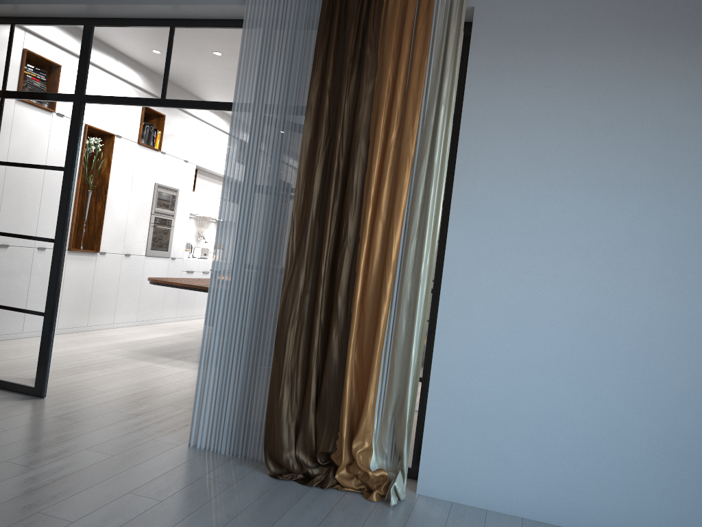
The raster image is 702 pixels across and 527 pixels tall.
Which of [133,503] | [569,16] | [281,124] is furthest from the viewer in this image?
[281,124]

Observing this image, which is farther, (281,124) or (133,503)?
(281,124)

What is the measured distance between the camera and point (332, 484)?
3.22 m

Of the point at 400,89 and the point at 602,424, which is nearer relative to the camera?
the point at 602,424

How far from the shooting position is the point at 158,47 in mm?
4168

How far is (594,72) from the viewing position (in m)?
3.19

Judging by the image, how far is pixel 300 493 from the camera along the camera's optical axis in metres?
3.11

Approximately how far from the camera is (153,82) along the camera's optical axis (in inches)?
164

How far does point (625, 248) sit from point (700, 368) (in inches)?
26.6

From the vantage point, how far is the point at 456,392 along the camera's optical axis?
129 inches

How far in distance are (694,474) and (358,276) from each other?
1920 mm

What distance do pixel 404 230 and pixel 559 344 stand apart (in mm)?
1014

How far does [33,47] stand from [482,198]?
3459 millimetres

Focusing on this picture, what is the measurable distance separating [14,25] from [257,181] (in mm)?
2480

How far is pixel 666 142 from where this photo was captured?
3081 mm

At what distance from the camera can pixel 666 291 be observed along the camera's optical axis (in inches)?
120

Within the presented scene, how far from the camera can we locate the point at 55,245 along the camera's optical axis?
429cm

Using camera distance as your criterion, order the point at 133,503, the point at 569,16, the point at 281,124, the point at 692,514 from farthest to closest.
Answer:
1. the point at 281,124
2. the point at 569,16
3. the point at 692,514
4. the point at 133,503

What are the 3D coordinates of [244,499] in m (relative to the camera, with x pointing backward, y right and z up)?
(-2.95, -0.52, -1.22)

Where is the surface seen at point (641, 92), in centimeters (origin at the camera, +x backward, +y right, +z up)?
(-312, 149, 79)

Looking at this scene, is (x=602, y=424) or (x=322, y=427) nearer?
(x=602, y=424)

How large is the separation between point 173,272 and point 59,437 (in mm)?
5581

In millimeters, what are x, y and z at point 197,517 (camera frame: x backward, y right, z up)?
(-2692, -682, -1195)
